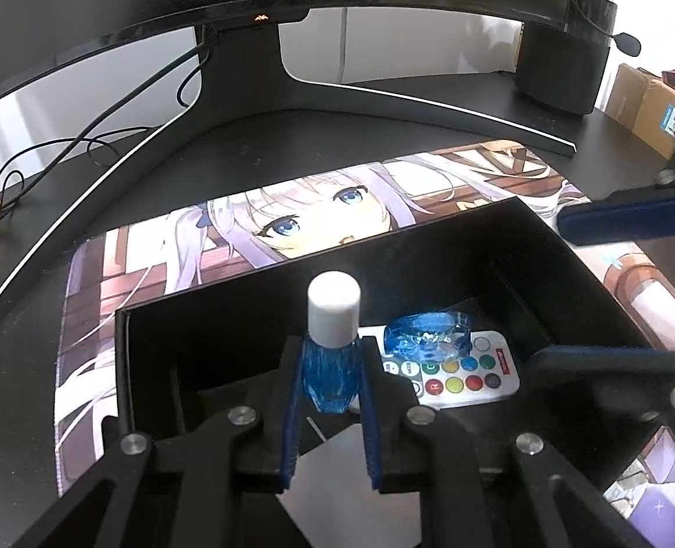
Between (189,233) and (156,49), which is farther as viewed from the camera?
(156,49)

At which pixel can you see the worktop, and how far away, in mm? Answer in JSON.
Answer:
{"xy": [230, 159], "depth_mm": 306}

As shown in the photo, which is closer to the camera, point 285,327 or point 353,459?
point 353,459

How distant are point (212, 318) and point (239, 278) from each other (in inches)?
0.86

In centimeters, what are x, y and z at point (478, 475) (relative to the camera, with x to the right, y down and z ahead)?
(2.8, 4.0, 5.9)

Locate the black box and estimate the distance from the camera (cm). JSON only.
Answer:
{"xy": [591, 287], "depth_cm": 11.7}

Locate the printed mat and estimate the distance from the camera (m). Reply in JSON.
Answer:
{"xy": [277, 223], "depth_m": 0.245}

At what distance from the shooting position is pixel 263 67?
1.083ft

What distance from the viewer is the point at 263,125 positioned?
0.352m

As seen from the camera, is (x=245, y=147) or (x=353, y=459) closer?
(x=353, y=459)

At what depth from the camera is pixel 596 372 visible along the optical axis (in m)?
0.069

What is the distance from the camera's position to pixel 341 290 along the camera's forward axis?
0.283 feet

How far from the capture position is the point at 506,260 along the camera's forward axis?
16.5 cm

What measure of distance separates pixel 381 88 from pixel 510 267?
14.15 inches

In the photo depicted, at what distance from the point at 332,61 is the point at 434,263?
38.1 centimetres

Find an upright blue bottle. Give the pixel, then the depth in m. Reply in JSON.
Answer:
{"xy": [329, 371], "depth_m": 0.100}

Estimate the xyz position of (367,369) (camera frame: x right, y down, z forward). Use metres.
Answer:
(0.009, 0.028, 0.101)

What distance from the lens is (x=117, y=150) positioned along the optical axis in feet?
1.113

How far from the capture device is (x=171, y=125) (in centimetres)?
31.1

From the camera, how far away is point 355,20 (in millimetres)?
379

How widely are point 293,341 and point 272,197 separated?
0.177 meters
